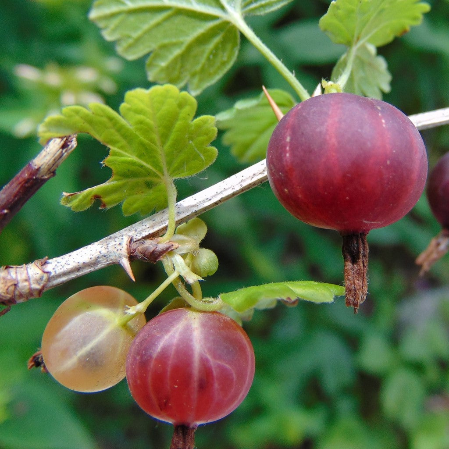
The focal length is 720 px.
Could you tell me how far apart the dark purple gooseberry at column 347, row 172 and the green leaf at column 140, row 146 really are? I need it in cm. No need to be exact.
2 cm.
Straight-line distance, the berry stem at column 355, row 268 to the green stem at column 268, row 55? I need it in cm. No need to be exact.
3 cm.
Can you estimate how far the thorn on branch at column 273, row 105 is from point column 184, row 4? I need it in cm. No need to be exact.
2 cm.
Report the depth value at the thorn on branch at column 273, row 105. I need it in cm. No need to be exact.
8 cm.
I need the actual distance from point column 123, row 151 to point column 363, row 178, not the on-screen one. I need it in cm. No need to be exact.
3 cm.
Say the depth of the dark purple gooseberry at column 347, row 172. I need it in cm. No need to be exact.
7 cm.
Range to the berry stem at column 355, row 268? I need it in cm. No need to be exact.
7 cm.
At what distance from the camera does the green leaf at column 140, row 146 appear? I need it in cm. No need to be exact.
8 cm.
